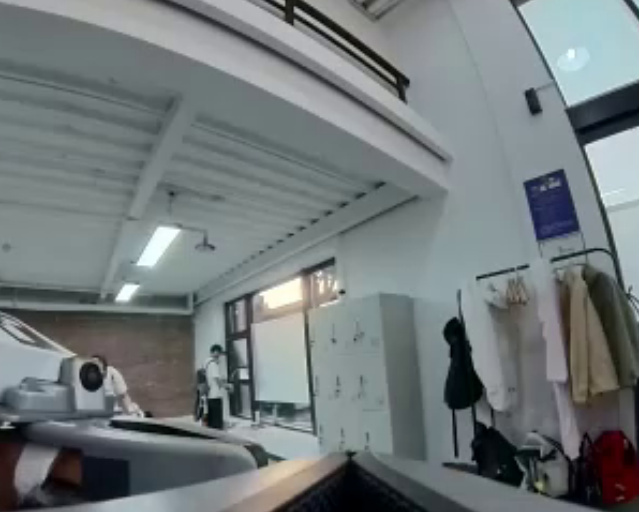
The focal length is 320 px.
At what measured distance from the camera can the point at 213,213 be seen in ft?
10.91

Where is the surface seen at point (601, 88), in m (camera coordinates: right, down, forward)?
(2.125, -1.376, 1.900)

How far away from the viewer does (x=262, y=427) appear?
15.168 ft

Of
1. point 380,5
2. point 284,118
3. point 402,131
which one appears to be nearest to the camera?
point 284,118

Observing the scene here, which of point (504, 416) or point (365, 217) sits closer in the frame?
point (504, 416)

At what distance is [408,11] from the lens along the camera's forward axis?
3.25m

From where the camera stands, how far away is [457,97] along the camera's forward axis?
261.1 cm

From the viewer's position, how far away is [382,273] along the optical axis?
2970 millimetres

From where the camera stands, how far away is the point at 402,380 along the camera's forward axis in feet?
7.71

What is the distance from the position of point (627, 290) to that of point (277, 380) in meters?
4.39

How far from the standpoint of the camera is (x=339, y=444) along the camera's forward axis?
247.3 centimetres

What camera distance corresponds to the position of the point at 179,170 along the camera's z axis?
251.7cm

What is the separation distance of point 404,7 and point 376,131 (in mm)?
2510

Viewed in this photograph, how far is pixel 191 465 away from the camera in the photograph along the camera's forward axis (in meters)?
0.10

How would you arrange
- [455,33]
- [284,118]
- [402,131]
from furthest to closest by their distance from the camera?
[455,33], [402,131], [284,118]

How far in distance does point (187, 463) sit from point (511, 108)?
113.87 inches

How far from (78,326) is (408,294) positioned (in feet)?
18.43

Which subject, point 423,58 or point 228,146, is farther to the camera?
point 423,58

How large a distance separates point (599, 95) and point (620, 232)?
1104 millimetres

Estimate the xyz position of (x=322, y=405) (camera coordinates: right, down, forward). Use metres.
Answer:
(0.011, 1.323, 2.704)

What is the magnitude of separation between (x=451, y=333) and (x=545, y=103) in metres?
1.85

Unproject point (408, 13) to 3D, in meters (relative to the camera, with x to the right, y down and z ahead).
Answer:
(0.937, -2.775, 3.241)

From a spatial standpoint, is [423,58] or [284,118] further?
[423,58]
